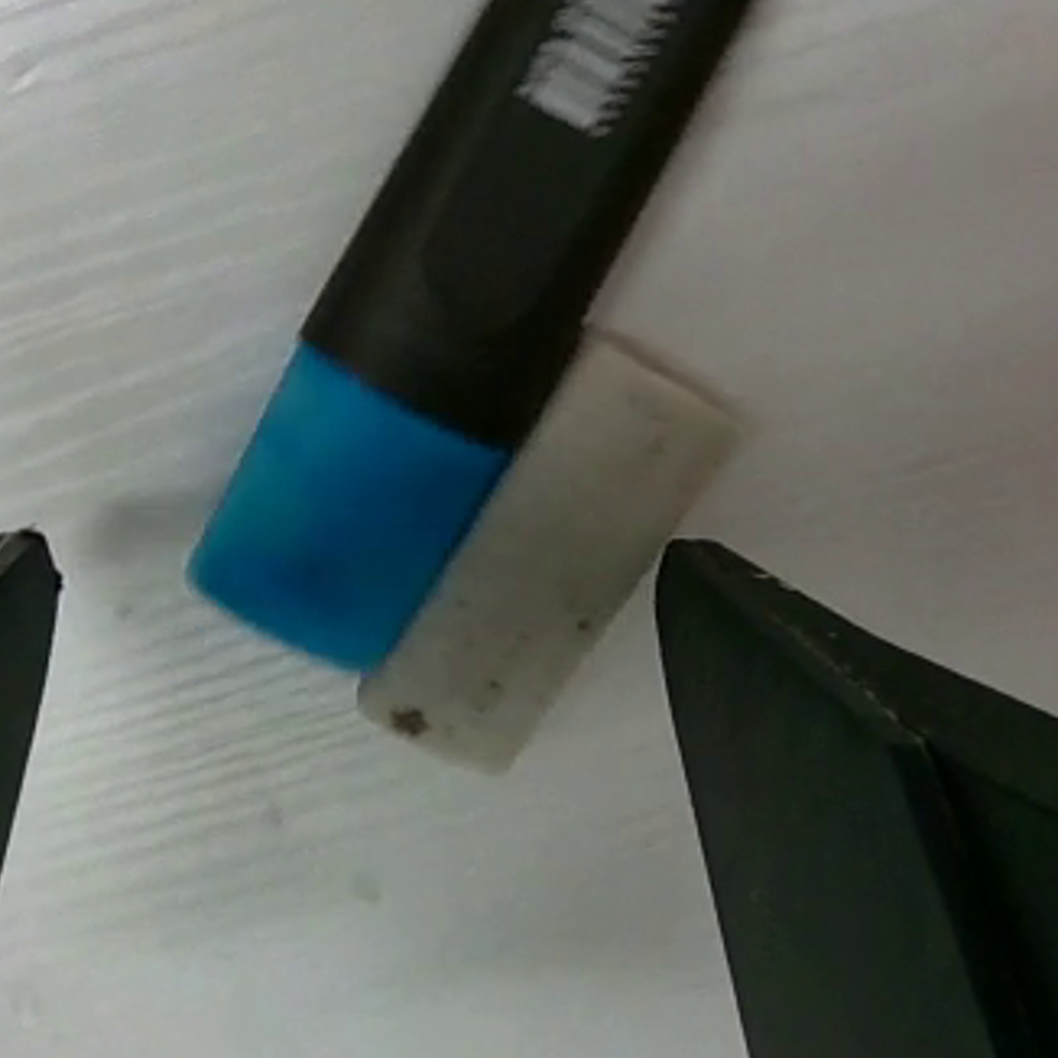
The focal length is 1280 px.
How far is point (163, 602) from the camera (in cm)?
16.2
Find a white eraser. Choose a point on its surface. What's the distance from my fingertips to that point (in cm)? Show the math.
Where the fingertips would meet: pixel (349, 566), depth ≈ 14.9 cm
White eraser: pixel (631, 442), depth ≈ 14.8 cm
Ahead = object depth - fingertip depth = 14.8 - 14.9 = -0.1 cm
Right of the fingertips ≈ 3.3 cm
Down from the fingertips ≈ -1.4 cm
Total distance = √(ahead² + right² + down²) = √((-0.1)² + 3.3² + (-1.4)²) = 3.6 cm
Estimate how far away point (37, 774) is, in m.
0.169
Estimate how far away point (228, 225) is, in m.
0.150
